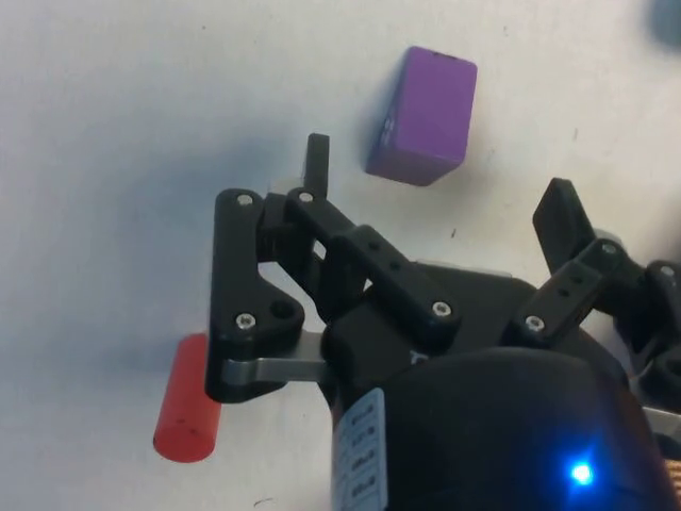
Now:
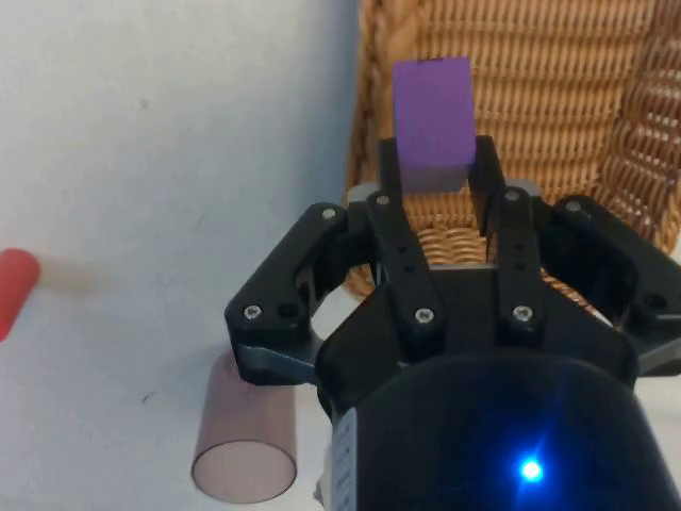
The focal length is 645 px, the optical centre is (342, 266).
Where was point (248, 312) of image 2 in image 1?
moved
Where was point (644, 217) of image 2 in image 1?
out of view
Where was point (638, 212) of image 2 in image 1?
out of view
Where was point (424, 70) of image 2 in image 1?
moved
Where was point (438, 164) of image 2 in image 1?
moved
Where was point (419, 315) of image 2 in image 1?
moved
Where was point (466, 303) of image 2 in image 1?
moved
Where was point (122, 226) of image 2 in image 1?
hidden
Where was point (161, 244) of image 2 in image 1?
hidden
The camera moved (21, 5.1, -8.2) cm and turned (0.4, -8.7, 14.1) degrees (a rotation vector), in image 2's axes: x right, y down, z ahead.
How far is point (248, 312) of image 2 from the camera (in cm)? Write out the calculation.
Same point in image 1: it moved, so can't triangulate
Estimated depth ≈ 15.3 cm
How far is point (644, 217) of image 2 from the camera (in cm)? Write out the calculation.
Same point in image 1: out of view, so can't triangulate
Estimated depth ≈ 38.4 cm
